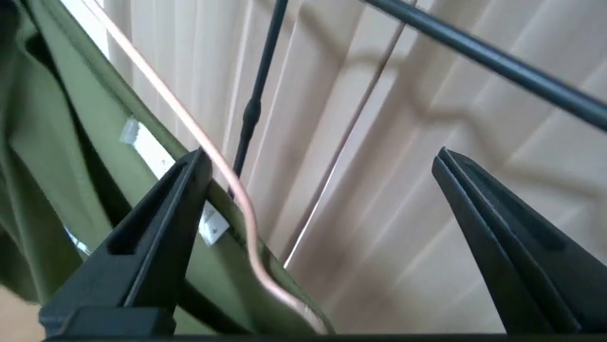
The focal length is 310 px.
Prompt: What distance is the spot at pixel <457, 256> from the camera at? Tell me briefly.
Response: The z-distance from the camera to the spot at pixel <457, 256> is 25 inches.

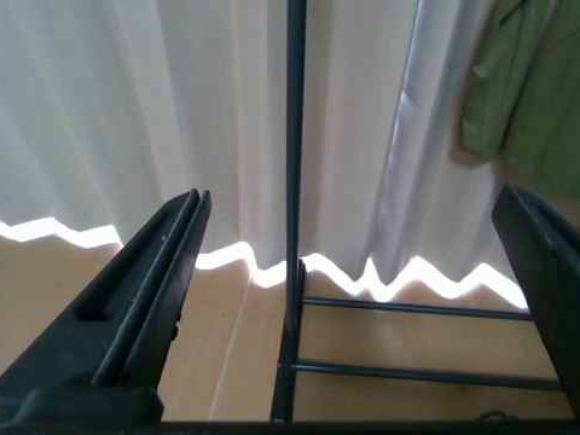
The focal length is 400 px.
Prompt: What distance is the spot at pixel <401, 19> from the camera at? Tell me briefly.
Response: The z-distance from the camera to the spot at pixel <401, 19> is 22 inches.

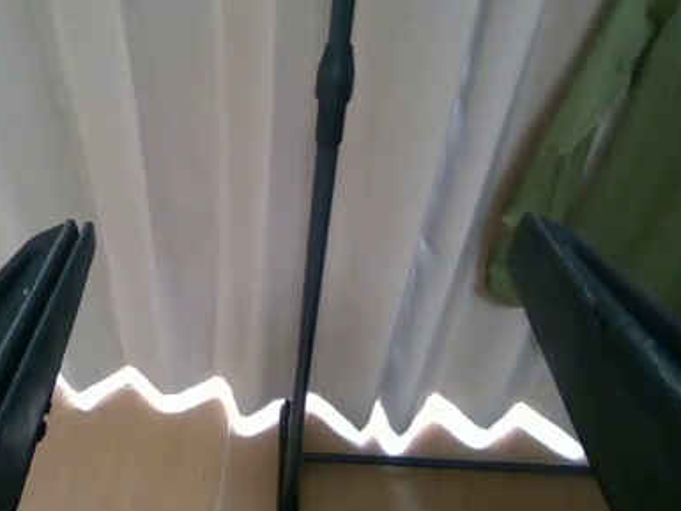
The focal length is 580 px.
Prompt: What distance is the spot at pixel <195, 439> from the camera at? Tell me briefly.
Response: The z-distance from the camera to the spot at pixel <195, 439> is 45 inches.

